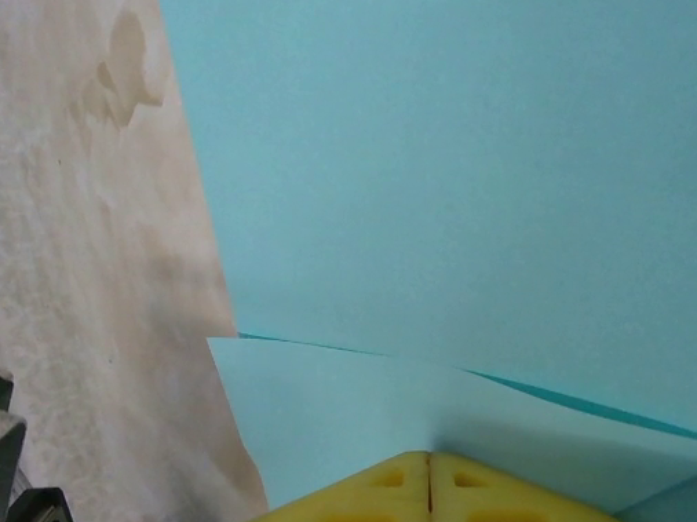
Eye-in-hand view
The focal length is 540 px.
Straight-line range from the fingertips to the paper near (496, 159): 0.06 metres.
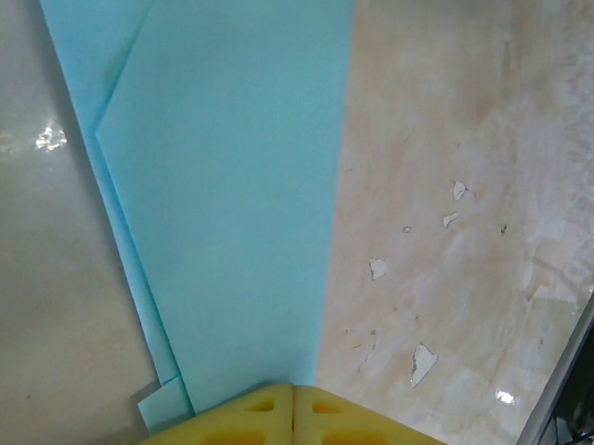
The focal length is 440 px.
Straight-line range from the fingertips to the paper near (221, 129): 0.06 metres.
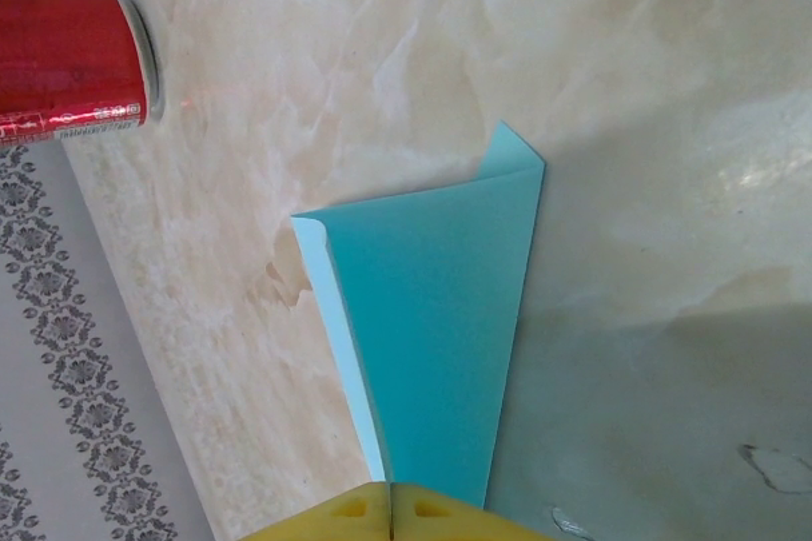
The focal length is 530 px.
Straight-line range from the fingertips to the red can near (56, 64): 0.23 metres.
